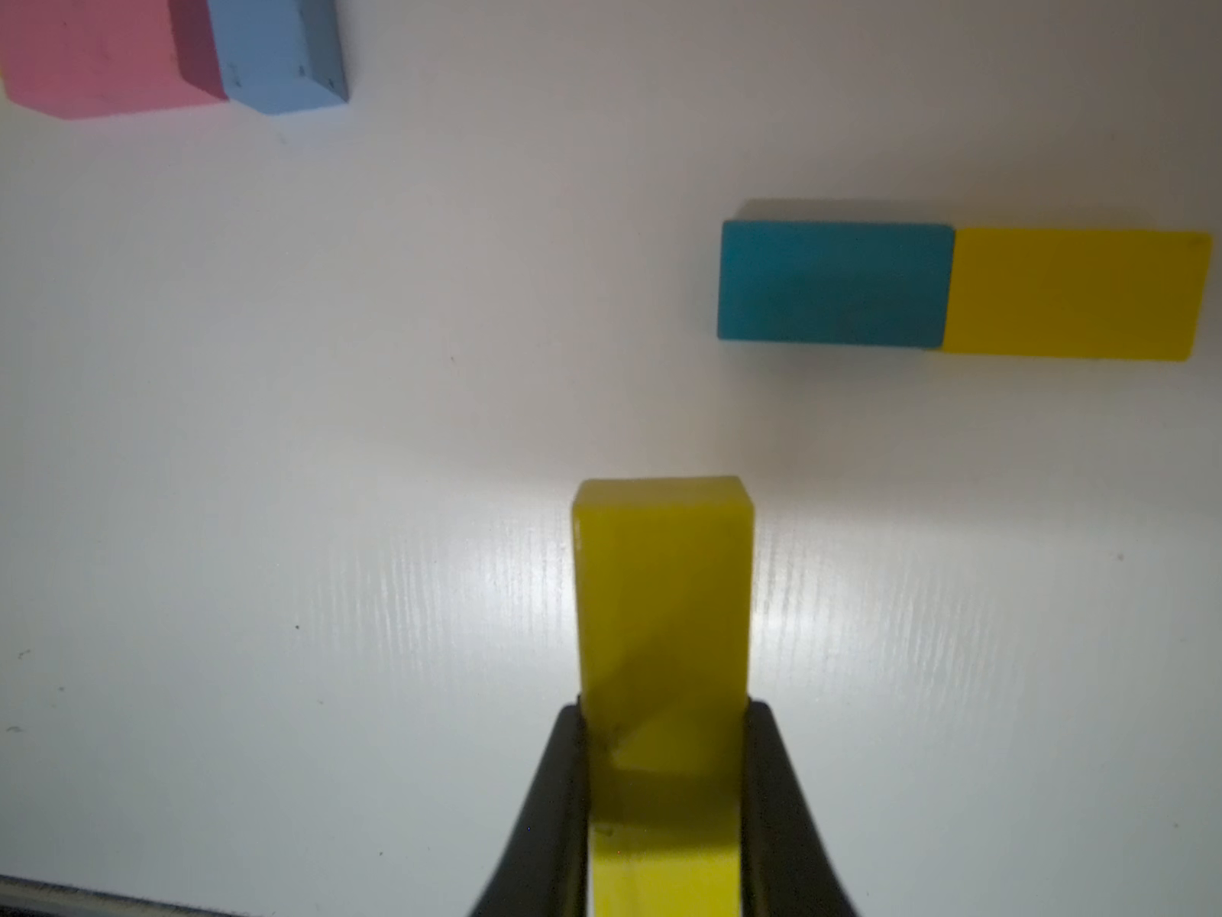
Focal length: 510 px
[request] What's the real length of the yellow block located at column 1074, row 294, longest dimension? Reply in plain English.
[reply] The estimated length of the yellow block located at column 1074, row 294 is 0.062 meters.
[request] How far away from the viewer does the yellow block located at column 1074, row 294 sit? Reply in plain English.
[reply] As far as I can tell, the yellow block located at column 1074, row 294 is 0.134 meters from the camera.
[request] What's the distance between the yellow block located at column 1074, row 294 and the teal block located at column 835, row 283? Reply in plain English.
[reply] In the real scene, the yellow block located at column 1074, row 294 and the teal block located at column 835, row 283 are separated by 0.061 meters, point to point.
